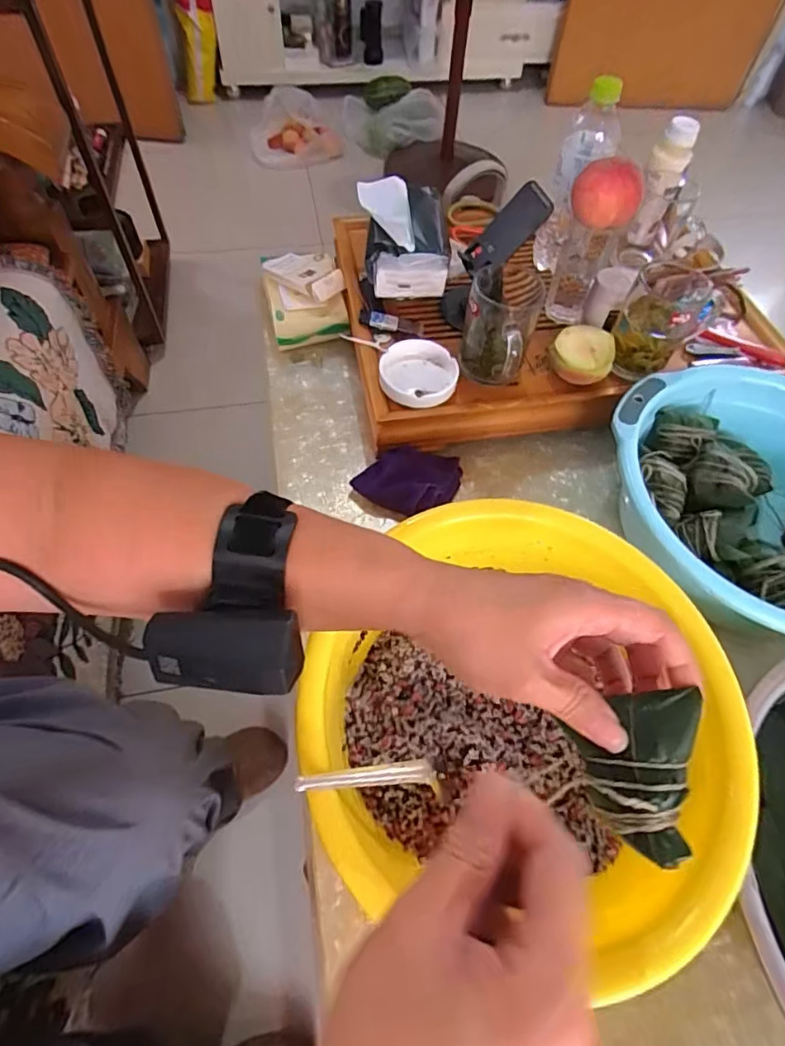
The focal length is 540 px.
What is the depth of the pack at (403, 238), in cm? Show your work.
Opposite edges: (396, 176), (396, 300)
True span ≈ 15.5 cm
Span in the image = 300 - 176 = 124 px
Depth = focal length * true span / span in the image = 540 * 15.5 / 124 = 67.5 cm
